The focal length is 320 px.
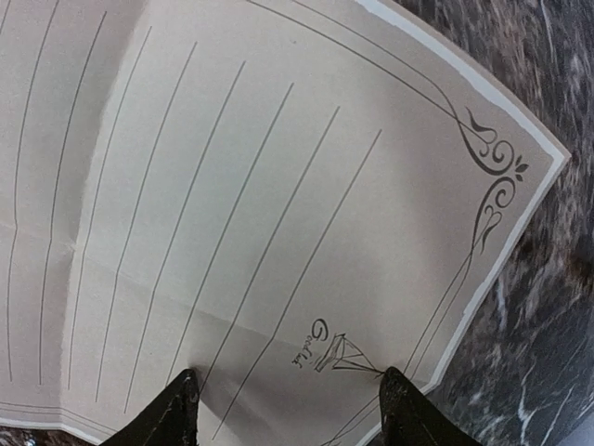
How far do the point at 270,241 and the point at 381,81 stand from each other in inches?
2.05

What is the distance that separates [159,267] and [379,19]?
0.301ft

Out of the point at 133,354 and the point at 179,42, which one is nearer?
the point at 179,42

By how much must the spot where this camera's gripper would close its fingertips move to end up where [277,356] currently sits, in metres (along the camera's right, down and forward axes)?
(-0.004, -0.010, 0.001)

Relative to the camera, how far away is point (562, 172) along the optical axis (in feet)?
0.301

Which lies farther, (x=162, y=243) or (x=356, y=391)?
(x=356, y=391)

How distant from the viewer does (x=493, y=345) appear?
0.109 meters

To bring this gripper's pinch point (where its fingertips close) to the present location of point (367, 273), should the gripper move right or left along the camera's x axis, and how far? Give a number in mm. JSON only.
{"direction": "right", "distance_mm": 23}

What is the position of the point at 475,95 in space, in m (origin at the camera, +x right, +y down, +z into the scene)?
(0.058, -0.039, 0.081)

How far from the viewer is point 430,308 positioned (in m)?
0.098

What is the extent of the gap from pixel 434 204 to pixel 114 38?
0.102 meters

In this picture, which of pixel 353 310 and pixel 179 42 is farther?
pixel 353 310

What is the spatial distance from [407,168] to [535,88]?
63 mm

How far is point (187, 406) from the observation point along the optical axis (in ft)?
0.266

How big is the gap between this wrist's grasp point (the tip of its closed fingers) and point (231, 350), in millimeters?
22

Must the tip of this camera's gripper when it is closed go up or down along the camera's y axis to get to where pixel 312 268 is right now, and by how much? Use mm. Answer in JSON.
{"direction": "up", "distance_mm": 39}

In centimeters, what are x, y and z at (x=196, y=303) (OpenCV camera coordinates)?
(-2.6, 2.3, 8.7)

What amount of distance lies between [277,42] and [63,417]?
159 mm

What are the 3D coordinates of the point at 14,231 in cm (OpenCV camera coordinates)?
(-8.4, 0.2, 7.3)

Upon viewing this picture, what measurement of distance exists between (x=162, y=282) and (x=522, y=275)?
12.9 cm

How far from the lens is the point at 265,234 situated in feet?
0.274

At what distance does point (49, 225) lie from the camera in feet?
0.251

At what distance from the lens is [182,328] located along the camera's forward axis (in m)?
0.089

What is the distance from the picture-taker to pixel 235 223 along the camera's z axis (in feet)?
0.269

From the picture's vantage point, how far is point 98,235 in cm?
8.0
